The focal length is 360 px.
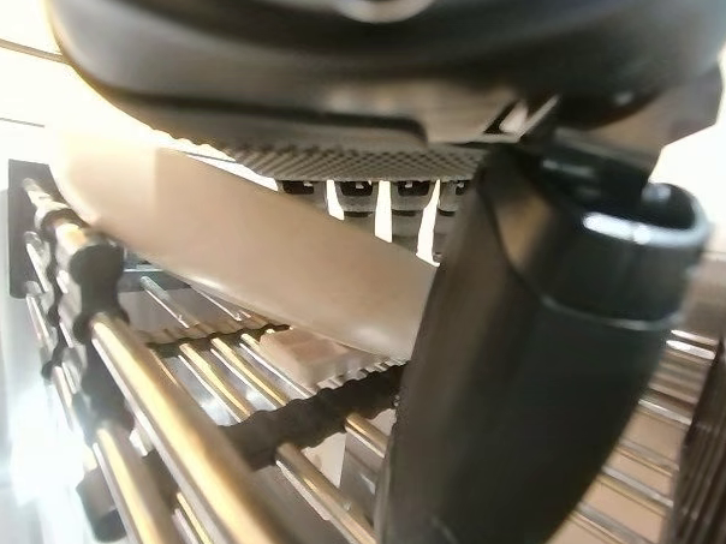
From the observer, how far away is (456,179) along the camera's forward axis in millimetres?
79

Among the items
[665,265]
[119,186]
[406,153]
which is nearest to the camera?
[665,265]

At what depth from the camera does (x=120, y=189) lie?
10.4 cm

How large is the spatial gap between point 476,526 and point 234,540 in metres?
0.041

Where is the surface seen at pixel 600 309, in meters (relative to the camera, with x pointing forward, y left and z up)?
(0.048, -0.032, -0.005)

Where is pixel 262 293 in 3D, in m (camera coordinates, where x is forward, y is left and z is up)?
(0.108, 0.029, -0.007)

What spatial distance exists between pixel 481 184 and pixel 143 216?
0.092m

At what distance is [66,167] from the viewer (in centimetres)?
10.2

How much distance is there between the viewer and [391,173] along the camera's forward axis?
0.258 feet

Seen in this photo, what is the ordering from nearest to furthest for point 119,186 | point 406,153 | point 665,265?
point 665,265 < point 406,153 < point 119,186

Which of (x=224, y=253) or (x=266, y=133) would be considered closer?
(x=266, y=133)

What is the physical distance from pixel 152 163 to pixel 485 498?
11.5 centimetres

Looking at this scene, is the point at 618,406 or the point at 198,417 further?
the point at 198,417

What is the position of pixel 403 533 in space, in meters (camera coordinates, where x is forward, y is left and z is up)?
(0.071, -0.008, -0.052)

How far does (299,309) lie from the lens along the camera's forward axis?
0.110 meters

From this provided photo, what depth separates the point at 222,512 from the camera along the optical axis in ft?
0.200

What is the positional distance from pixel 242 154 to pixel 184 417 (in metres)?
0.056

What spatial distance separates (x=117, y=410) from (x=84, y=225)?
0.060 m

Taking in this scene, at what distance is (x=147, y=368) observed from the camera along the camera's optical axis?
0.094 metres

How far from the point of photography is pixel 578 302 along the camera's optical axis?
0.047m

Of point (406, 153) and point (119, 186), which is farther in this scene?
point (119, 186)

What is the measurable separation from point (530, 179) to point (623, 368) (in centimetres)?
3.0

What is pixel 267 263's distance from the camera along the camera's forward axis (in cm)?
10.8
